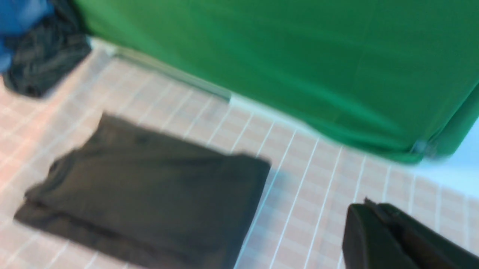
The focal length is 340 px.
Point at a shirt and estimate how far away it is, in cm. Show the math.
Pixel: (149, 194)
Edges: (49, 168), (250, 226)
Apparent size = sqrt((250 - 49)^2 + (226 - 168)^2) = 209 px
Actual size: about 37.9 cm
Depth = focal length * actual size / apparent size = 340 * 37.9 / 209 = 61.7 cm
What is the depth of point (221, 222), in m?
0.558
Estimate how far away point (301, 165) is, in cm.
67.7
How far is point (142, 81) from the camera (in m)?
0.812
